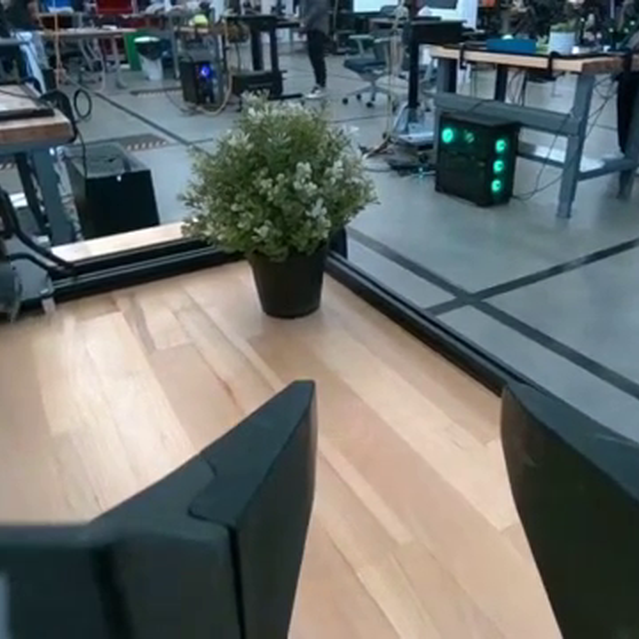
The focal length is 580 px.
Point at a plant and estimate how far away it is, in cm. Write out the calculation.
Pixel: (277, 189)
Opposite edges: (216, 244), (331, 128)
Size in pixels = √((331 - 216)² + (244 - 128)²) = 163 px
Real size ≈ 15.9 cm
Depth = focal length × real size / size in pixels = 580 × 15.9 / 163 = 56.6 cm
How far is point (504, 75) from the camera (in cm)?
360.9
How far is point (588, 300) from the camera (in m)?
2.430
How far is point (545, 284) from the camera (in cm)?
256.9
